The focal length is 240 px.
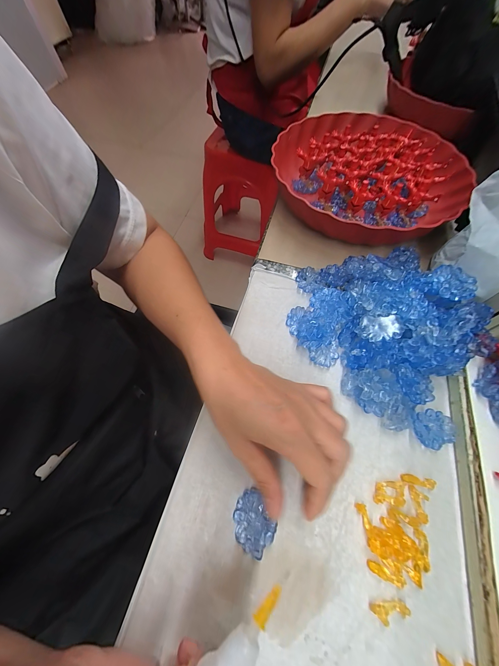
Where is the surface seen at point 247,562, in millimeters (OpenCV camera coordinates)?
(-1, 163, 168)

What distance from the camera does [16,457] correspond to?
176mm

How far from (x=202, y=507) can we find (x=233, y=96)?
0.971m

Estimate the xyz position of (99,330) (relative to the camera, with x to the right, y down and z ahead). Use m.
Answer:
(-0.127, -0.002, 0.200)

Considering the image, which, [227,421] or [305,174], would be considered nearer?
[227,421]

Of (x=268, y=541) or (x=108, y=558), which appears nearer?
(x=268, y=541)

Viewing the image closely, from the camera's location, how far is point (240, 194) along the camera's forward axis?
1337mm

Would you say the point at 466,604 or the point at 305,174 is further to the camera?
the point at 305,174

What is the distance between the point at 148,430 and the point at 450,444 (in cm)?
30.2

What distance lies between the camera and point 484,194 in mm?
209

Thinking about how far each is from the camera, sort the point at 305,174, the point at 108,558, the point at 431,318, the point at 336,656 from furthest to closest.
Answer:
the point at 305,174 → the point at 108,558 → the point at 431,318 → the point at 336,656

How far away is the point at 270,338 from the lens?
9.67 inches

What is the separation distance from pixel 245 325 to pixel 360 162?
26.8cm

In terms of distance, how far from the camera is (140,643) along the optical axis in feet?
0.487

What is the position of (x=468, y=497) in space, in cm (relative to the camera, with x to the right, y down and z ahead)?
(16.5, 12.3, 17.8)

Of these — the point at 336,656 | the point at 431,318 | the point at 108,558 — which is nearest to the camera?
the point at 336,656

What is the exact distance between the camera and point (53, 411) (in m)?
0.187

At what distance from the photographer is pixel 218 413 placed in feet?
0.538

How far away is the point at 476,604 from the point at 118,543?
297 mm

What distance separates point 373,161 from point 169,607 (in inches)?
18.94

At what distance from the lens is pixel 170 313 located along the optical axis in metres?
0.212

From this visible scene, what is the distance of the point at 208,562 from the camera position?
6.55 inches

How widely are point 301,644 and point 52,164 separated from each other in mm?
356
